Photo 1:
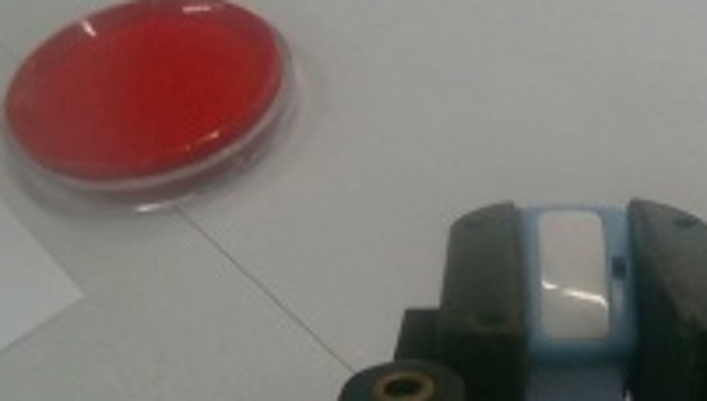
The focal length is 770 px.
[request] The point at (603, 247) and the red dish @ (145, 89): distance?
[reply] 172 millimetres
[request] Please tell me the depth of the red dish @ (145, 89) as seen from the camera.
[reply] 234 millimetres
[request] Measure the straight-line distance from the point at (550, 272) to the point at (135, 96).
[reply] 168 millimetres
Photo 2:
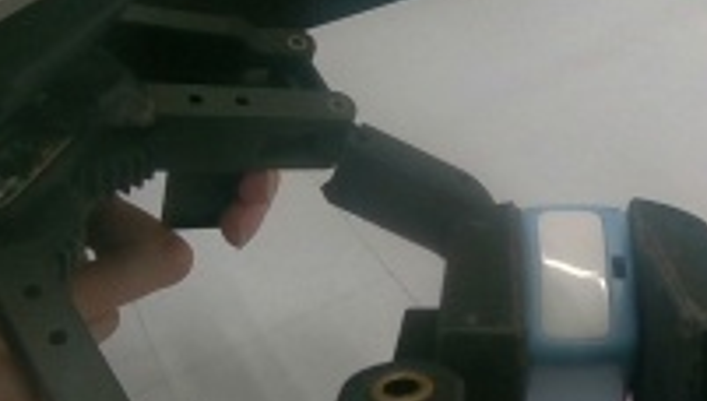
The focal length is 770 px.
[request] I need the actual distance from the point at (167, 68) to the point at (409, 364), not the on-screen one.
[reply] 134 millimetres
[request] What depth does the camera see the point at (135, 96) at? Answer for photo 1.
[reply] 232 millimetres
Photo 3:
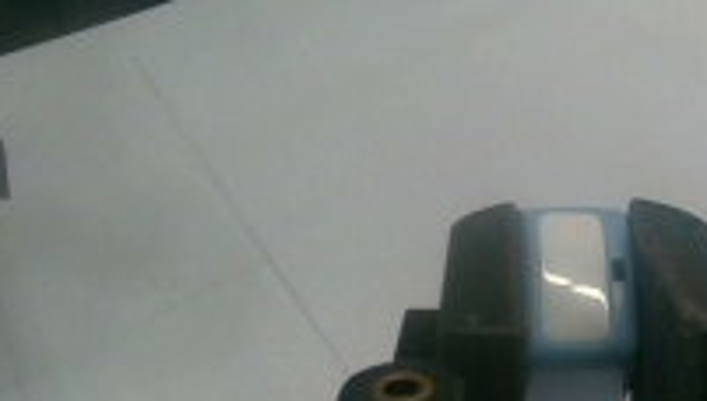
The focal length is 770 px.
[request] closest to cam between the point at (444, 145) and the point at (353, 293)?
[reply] The point at (353, 293)
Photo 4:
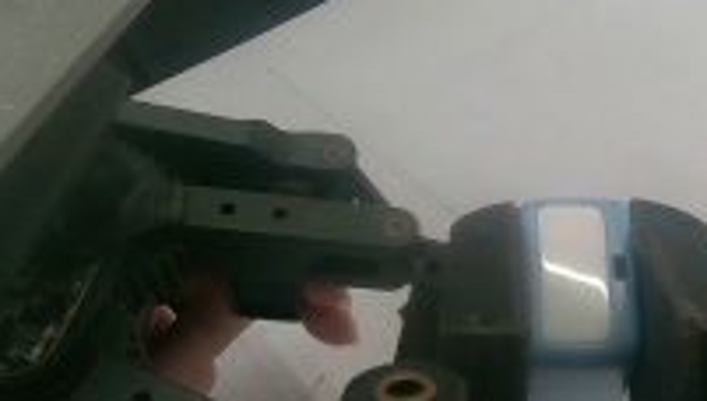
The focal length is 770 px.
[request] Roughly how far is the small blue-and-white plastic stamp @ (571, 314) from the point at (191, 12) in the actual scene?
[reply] 1158 millimetres
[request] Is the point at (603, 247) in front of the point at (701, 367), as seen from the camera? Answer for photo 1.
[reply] No
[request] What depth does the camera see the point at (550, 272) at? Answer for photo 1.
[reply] 91 millimetres
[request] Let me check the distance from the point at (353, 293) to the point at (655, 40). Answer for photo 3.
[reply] 207 millimetres
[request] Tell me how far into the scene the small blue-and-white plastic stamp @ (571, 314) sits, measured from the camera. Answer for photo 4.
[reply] 86 millimetres
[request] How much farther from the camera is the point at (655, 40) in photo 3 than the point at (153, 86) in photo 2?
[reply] 189 millimetres
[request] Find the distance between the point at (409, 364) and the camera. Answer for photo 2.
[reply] 72 millimetres
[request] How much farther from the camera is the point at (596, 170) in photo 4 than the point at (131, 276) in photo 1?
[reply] 81 millimetres
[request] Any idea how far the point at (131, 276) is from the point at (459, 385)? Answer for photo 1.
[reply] 151 millimetres
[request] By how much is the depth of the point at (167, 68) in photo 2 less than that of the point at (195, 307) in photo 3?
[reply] 104 millimetres
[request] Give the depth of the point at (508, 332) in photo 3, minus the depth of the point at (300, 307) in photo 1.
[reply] -118 millimetres
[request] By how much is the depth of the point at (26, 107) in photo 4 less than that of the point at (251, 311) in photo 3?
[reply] 185 millimetres
